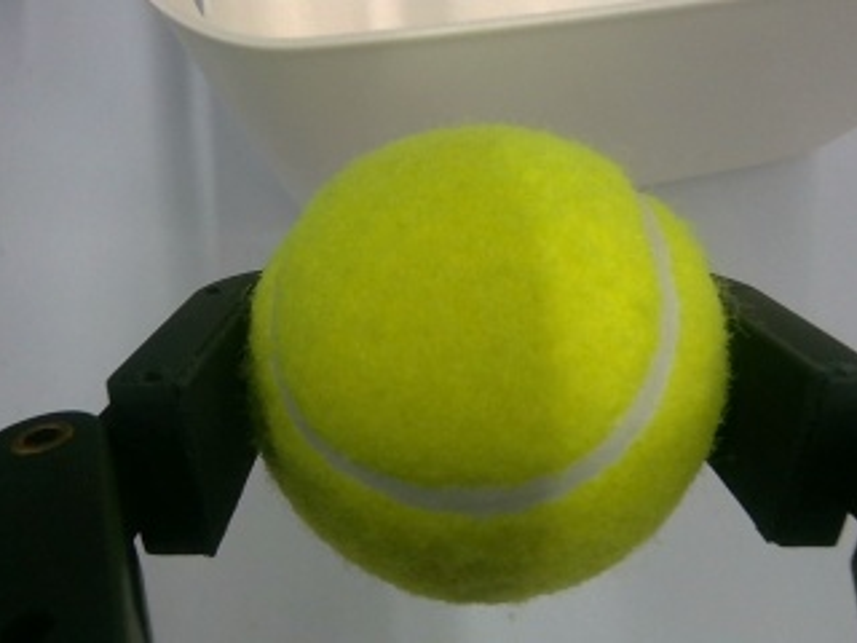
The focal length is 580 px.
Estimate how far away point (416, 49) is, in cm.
11.1
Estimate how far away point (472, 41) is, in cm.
11.1
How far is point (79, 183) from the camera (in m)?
0.26
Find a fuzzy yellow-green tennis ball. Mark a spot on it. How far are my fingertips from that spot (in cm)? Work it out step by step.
Where the fingertips would meet: pixel (473, 355), depth ≈ 11.2 cm
Fuzzy yellow-green tennis ball: pixel (488, 354), depth ≈ 6.8 cm
Forward = object depth - fingertip depth = 6.8 - 11.2 = -4.4 cm
Right of the fingertips ≈ -0.2 cm
Down from the fingertips ≈ -0.3 cm
Total distance = √(forward² + right² + down²) = √((-4.4)² + (-0.2)² + (-0.3)²) = 4.4 cm
